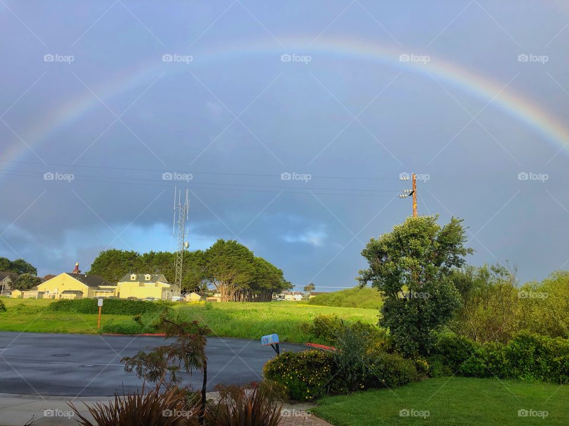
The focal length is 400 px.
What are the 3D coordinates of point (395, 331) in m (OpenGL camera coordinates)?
(4.20, -4.52, -15.27)

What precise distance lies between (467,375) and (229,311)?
27.8m

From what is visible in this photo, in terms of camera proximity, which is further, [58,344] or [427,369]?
[58,344]

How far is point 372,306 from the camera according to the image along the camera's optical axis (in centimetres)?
7088

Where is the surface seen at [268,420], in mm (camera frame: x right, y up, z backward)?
(-216, -2756, -5316)

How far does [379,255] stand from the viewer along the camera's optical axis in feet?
53.1

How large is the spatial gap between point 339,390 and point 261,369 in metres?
5.03

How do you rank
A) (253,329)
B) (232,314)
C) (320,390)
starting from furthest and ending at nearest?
(232,314) > (253,329) > (320,390)

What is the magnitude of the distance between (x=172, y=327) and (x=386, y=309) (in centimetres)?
1147

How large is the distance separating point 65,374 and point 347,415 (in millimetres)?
10252

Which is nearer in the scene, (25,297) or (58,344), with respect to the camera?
(58,344)

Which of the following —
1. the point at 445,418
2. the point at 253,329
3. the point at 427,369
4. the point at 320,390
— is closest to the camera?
the point at 445,418

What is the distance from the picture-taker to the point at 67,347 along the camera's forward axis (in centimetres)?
2225

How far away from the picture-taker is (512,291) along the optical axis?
55.2ft

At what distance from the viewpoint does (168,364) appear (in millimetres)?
6074

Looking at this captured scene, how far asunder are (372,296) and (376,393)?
70.3 meters

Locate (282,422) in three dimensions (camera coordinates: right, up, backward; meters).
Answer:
(-0.04, -4.43, -8.49)

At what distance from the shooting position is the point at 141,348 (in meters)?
22.2

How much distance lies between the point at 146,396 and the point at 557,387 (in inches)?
508

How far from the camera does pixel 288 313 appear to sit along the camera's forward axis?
38000mm

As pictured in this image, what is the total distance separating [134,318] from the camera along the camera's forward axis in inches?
1298

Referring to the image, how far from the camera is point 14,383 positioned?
12211 millimetres

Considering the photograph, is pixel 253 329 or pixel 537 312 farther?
pixel 253 329
